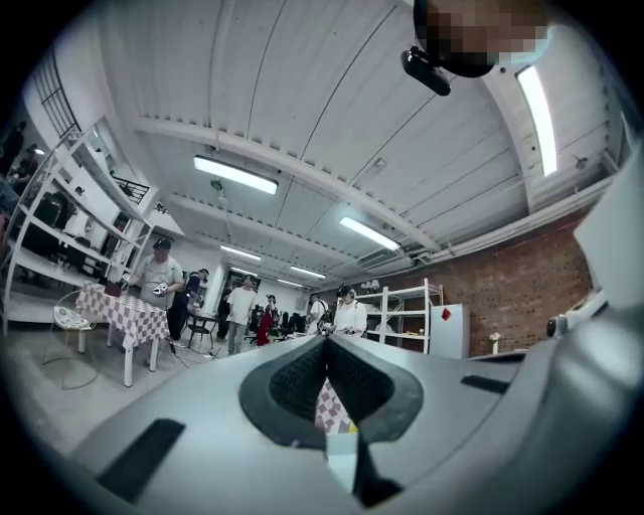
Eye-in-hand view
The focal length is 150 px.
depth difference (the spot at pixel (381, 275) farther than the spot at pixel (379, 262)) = 2.7 feet.
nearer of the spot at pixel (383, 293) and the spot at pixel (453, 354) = The spot at pixel (453, 354).
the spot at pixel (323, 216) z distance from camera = 9.1 feet.
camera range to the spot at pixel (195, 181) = 7.1 feet.
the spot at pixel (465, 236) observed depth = 7.8 feet.
